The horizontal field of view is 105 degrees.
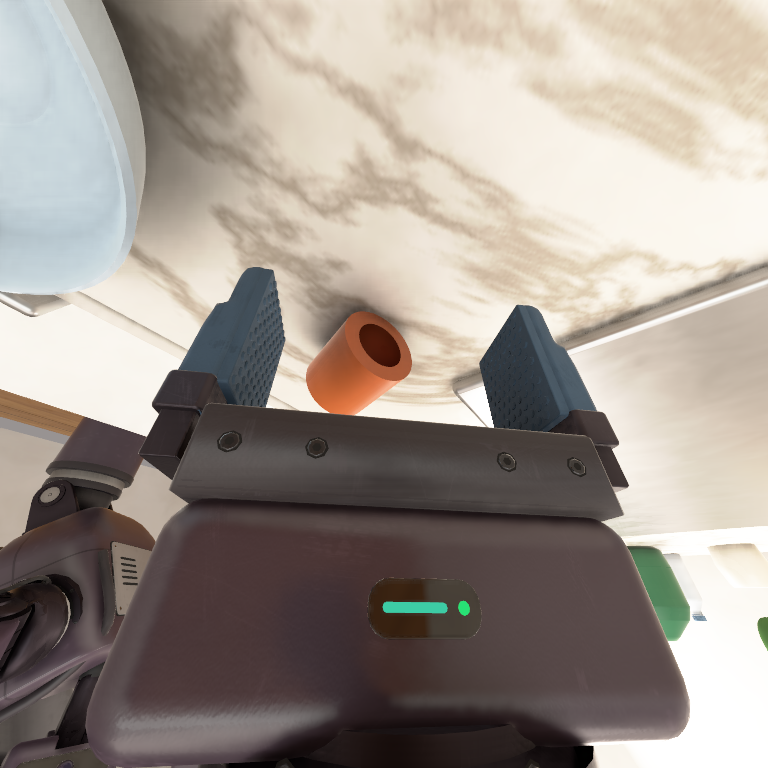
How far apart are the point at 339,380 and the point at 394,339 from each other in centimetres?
5.0

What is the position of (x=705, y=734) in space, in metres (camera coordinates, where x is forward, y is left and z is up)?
(1.252, -1.370, -1.493)

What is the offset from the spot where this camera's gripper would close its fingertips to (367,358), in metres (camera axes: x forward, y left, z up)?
(0.030, 0.013, -0.013)

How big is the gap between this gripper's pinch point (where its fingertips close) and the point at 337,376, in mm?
53

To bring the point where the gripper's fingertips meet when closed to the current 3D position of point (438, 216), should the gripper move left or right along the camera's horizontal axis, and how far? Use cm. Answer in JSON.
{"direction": "right", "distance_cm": 2.2}

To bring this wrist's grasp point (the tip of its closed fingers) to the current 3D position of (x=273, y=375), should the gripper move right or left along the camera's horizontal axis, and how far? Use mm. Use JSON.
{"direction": "left", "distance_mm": 49}

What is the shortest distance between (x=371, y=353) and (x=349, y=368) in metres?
0.052

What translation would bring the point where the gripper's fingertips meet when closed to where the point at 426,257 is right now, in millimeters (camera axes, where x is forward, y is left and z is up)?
(24, -18, 39)

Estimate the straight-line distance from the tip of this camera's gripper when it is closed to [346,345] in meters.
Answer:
0.037

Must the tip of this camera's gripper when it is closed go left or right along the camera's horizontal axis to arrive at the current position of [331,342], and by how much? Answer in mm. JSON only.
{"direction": "left", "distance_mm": 34}

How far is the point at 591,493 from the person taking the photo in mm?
67

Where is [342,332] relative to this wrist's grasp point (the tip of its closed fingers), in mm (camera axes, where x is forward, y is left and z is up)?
(32, 26, 2)

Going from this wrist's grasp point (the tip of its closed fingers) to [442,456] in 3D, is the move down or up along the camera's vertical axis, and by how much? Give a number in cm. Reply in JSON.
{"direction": "down", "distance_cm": 4.3}

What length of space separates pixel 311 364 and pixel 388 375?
57mm

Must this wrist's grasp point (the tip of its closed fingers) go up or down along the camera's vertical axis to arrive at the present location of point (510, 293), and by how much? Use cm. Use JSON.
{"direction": "up", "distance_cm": 2.6}

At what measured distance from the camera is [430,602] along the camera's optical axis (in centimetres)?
4.9

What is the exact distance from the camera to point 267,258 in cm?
15.4

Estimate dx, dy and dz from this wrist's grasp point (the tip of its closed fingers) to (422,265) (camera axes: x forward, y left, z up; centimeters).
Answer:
(2.8, -1.7, 3.7)

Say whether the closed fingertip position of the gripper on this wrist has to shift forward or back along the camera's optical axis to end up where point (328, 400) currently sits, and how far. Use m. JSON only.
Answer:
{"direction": "forward", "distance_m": 0.052}

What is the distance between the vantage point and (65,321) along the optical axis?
0.244m
